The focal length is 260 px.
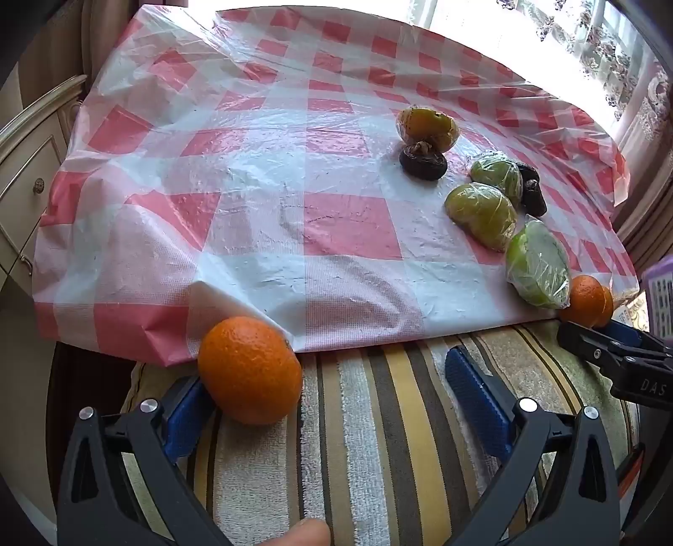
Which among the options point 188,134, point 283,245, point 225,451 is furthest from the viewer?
point 188,134

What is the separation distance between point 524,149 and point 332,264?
0.52m

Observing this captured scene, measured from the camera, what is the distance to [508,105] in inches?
17.27

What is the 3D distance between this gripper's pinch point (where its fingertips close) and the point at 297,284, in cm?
3.8

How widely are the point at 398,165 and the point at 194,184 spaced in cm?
16.6

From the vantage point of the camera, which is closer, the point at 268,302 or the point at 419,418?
the point at 419,418

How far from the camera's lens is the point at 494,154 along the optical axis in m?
0.20

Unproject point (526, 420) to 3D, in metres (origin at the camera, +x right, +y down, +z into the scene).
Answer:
(0.057, 0.043, 0.054)

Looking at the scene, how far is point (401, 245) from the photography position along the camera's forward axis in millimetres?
153

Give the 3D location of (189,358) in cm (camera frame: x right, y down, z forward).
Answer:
(-6.1, 3.3, 9.0)

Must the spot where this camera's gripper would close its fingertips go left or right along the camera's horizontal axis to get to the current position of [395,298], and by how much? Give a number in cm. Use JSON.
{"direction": "right", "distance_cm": 2.9}

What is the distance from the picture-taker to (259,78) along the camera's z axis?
300 mm

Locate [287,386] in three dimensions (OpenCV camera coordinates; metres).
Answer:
(-0.017, 0.035, 0.078)

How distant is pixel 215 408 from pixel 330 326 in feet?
0.20

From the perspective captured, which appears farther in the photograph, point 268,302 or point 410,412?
point 268,302

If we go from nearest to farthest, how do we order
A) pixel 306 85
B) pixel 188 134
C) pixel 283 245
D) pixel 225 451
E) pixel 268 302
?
pixel 225 451, pixel 268 302, pixel 283 245, pixel 188 134, pixel 306 85

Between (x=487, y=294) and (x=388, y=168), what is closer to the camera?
(x=487, y=294)

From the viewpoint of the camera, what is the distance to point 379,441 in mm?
86

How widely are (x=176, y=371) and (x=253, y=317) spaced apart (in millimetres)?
47

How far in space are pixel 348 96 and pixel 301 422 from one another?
399 millimetres

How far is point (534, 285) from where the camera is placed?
0.12m

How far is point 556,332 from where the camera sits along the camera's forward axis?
0.12m

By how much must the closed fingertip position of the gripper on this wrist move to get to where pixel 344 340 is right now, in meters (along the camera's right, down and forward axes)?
(0.003, -0.008, -0.019)

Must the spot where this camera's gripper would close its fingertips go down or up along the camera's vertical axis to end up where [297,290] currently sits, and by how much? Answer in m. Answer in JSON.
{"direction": "up", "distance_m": 0.029}

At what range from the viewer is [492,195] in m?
0.16

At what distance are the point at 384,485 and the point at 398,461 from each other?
0.038 feet

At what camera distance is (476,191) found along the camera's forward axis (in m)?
0.16
